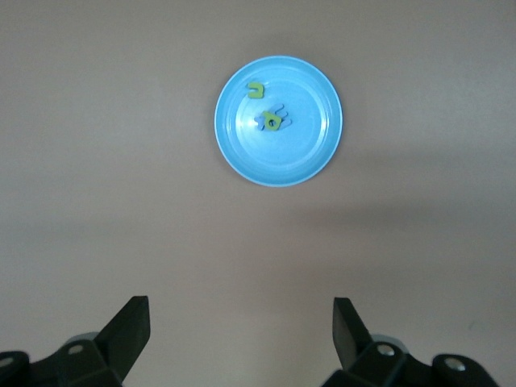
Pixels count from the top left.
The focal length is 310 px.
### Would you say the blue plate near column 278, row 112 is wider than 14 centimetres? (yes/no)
Yes.

